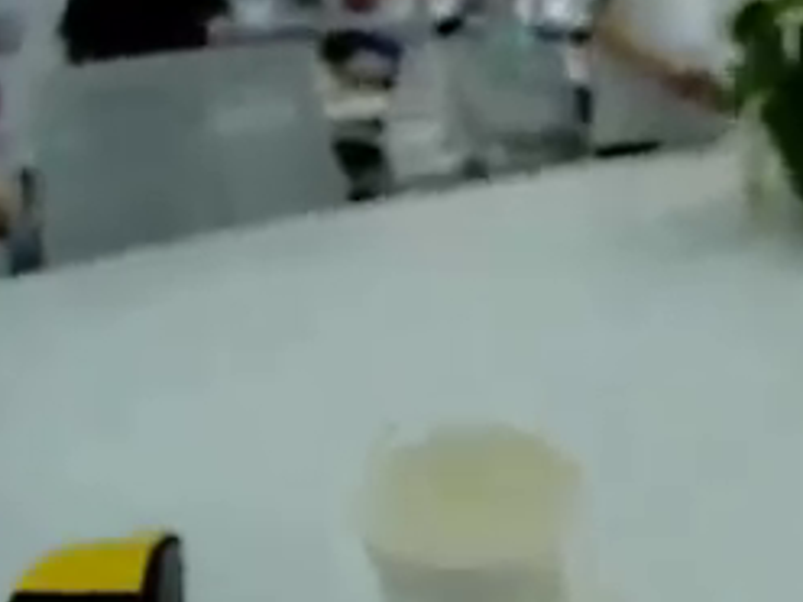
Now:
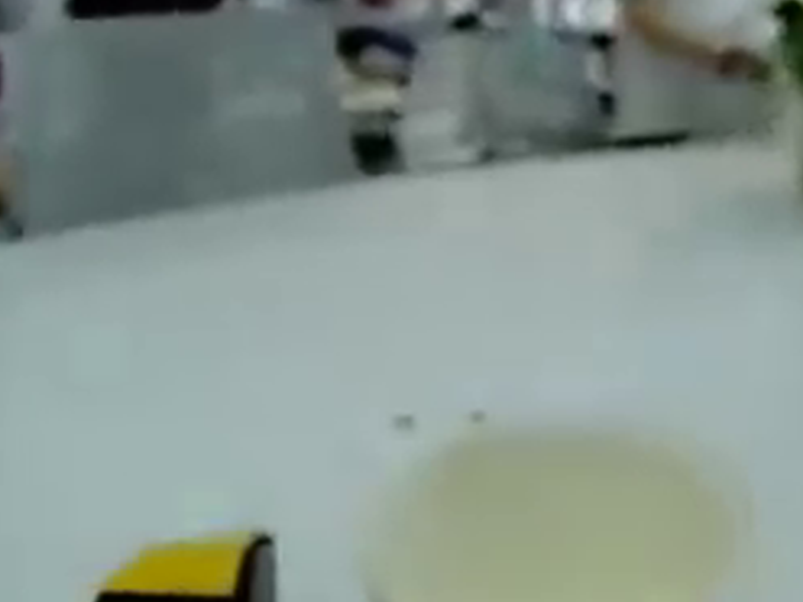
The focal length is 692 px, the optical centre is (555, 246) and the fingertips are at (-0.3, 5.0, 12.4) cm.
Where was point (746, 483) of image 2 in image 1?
[684, 483]
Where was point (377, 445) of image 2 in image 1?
[353, 453]
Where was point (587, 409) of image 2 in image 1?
[538, 413]
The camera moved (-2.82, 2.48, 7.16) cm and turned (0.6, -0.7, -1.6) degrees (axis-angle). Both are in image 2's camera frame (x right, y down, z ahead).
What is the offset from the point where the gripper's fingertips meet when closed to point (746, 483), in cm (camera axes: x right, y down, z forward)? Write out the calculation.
Match in image 1: (684, 483)
Lens distortion: too large to triangulate
Depth ≈ 25.8 cm
Right of the camera ≈ 7.6 cm
Down from the camera ≈ 9.5 cm
From the fingertips = (right, down, depth) - fingertips = (7.6, 9.5, 25.8) - (-0.3, 5.0, 12.4) = (7.9, 4.5, 13.4) cm
Between the fingers? no
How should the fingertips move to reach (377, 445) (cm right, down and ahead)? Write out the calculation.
Match in image 1: (353, 453)
Lens distortion: too large to triangulate
Depth ≈ 28.8 cm
Right of the camera ≈ -7.9 cm
Down from the camera ≈ 8.7 cm
From the fingertips = (right, down, depth) - fingertips = (-7.9, 8.7, 28.8) - (-0.3, 5.0, 12.4) = (-7.6, 3.7, 16.4) cm
Between the fingers? no
